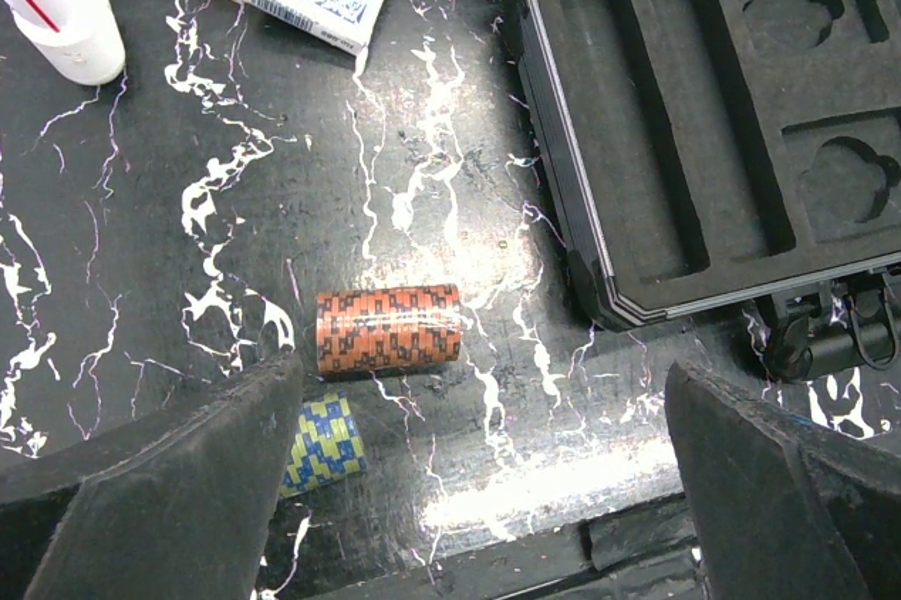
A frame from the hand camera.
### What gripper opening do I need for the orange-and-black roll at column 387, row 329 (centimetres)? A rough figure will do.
4 centimetres

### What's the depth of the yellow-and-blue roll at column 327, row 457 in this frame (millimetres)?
274 millimetres

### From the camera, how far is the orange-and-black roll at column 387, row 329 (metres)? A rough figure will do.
0.29 metres

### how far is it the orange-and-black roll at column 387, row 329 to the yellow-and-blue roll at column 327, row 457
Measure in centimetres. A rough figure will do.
6 centimetres

